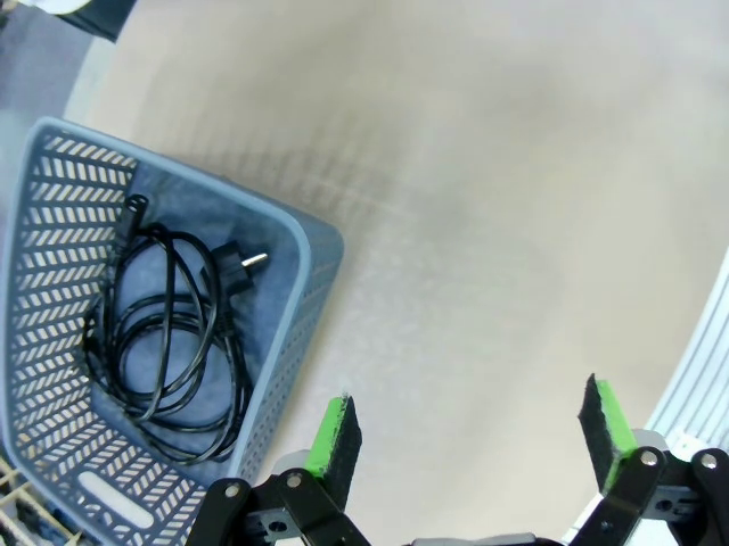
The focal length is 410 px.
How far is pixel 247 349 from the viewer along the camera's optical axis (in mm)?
320

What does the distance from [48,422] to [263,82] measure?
0.372 m

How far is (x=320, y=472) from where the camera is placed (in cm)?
9.4

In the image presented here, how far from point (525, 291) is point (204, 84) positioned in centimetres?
30.7

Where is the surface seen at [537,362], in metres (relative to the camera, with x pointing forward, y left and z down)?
(0.291, -0.131, 0.063)

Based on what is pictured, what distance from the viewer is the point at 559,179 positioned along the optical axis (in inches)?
10.76

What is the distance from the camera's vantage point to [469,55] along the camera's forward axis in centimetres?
27.1

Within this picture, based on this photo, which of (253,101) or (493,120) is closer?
(493,120)

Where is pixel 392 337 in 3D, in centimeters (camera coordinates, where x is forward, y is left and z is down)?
(30.6, -2.1, 4.3)

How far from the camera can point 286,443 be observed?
330 millimetres

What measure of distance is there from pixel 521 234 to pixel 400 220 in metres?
0.089

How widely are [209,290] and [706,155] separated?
416 millimetres

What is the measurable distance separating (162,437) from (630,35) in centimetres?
55.8

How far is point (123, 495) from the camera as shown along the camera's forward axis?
0.950ft

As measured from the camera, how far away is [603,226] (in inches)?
10.72

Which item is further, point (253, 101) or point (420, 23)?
point (253, 101)

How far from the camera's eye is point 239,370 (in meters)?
0.304

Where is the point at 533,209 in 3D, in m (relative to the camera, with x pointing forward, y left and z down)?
(0.279, -0.122, -0.050)

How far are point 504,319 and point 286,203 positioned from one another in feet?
0.605

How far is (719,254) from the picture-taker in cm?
25.6

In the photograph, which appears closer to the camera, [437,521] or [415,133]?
[415,133]
